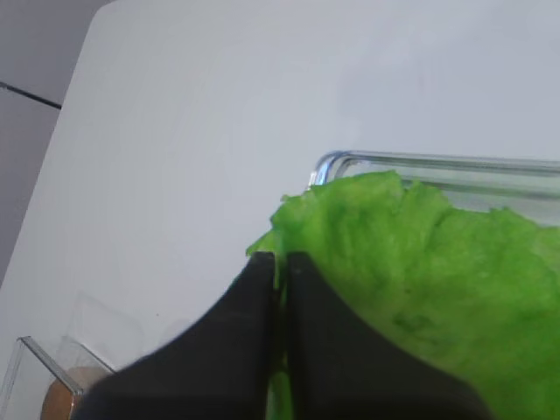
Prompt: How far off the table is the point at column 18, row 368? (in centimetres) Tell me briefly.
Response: Measured up from the table, the point at column 18, row 368 is at 4.6 centimeters.

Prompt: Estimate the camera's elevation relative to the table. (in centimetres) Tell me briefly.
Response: The camera is 19.3 centimeters above the table.

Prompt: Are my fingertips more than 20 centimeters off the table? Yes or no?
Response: No

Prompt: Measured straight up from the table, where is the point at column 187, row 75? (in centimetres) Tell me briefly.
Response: Measured up from the table, the point at column 187, row 75 is at 0.0 centimeters.

